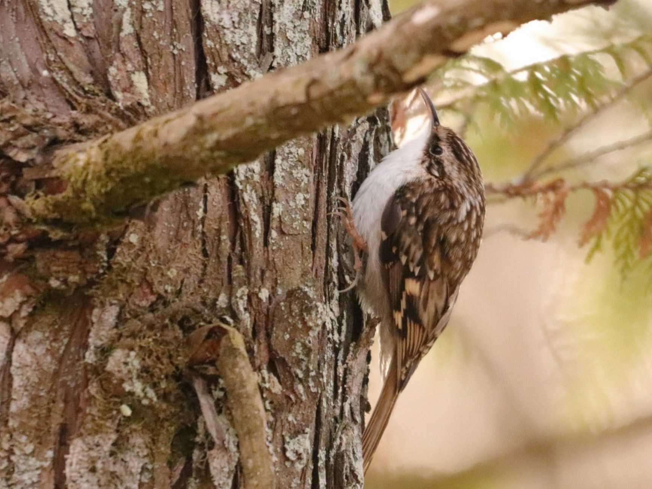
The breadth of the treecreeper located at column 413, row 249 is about 38 millimetres.
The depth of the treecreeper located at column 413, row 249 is 366 millimetres.
